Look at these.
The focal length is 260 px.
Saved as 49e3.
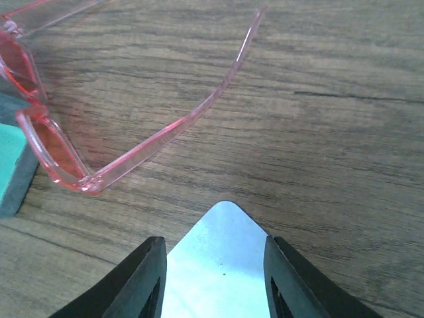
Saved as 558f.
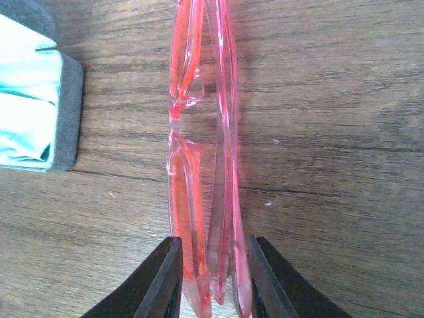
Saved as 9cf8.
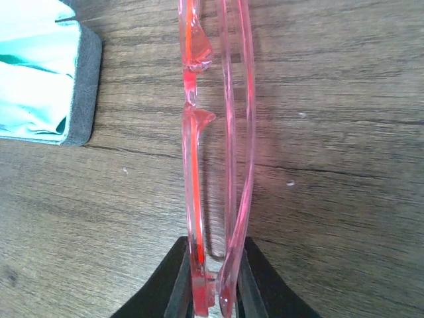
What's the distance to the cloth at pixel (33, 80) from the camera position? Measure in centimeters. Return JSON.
{"value_cm": 15.6}
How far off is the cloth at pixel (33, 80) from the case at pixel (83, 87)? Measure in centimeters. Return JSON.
{"value_cm": 4.6}
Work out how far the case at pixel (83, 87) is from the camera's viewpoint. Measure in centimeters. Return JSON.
{"value_cm": 13.8}
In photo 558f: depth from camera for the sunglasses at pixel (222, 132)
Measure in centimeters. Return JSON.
{"value_cm": 12.2}
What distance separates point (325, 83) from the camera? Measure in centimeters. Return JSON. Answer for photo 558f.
{"value_cm": 10.9}
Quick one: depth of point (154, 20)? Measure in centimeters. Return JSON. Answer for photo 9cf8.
{"value_cm": 13.6}
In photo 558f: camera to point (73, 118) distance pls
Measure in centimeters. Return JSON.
{"value_cm": 14.5}
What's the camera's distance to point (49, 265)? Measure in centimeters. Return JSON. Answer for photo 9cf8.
{"value_cm": 15.5}
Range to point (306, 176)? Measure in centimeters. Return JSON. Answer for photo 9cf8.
{"value_cm": 10.1}
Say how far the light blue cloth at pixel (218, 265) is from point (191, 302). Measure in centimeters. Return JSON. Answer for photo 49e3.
{"value_cm": 2.7}
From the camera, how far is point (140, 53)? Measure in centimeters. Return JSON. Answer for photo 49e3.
{"value_cm": 18.3}
